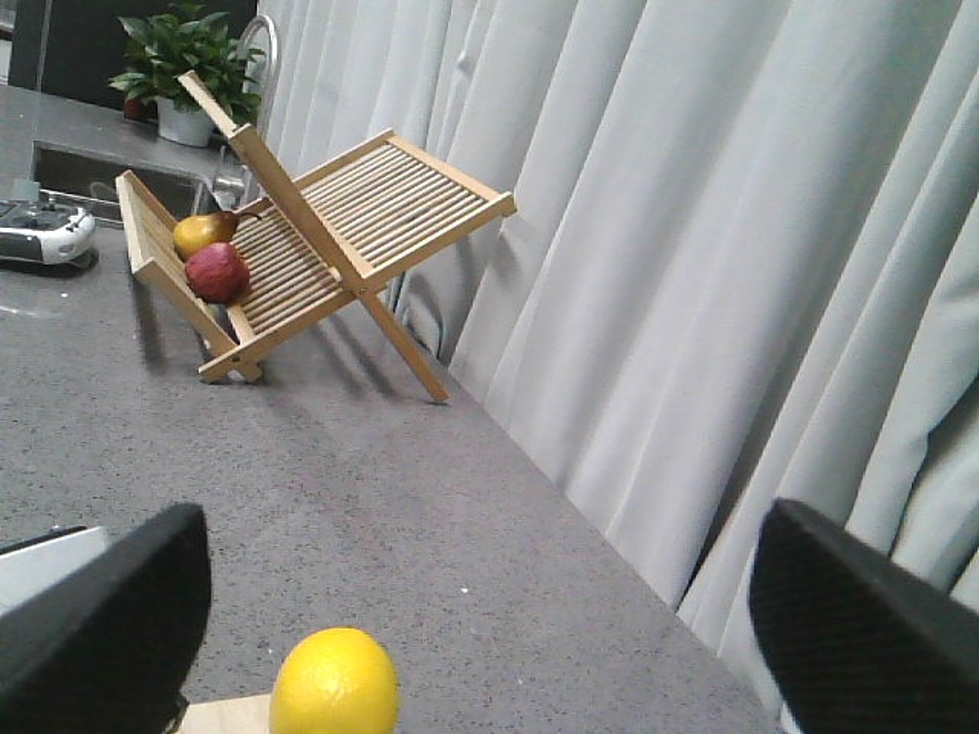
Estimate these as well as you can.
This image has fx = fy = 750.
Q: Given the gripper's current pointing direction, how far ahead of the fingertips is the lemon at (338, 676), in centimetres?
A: 19.0 cm from the fingertips.
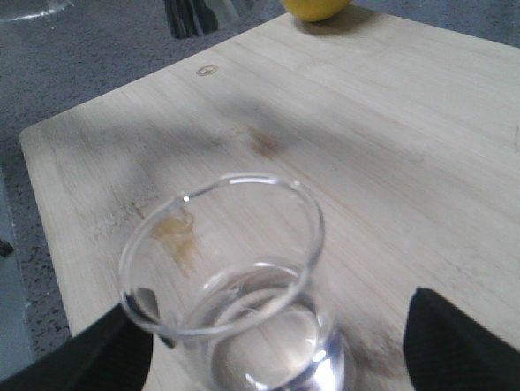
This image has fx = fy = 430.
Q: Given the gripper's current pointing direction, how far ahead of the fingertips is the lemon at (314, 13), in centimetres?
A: 25.3 cm from the fingertips.
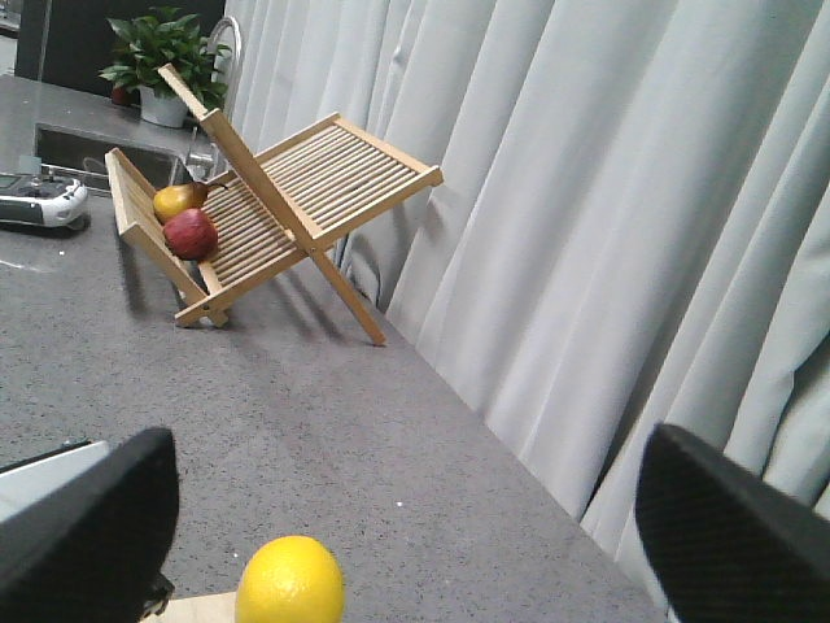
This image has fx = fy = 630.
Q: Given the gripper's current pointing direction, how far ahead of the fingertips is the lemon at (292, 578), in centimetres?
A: 18.9 cm from the fingertips.
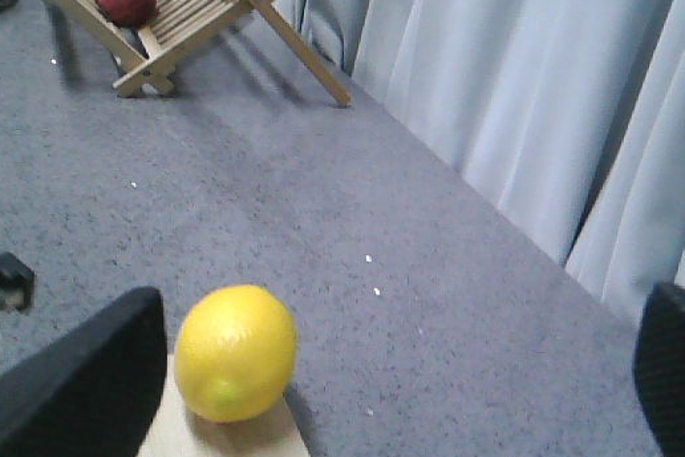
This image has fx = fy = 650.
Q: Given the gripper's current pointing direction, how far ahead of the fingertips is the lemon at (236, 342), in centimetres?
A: 17.2 cm from the fingertips.
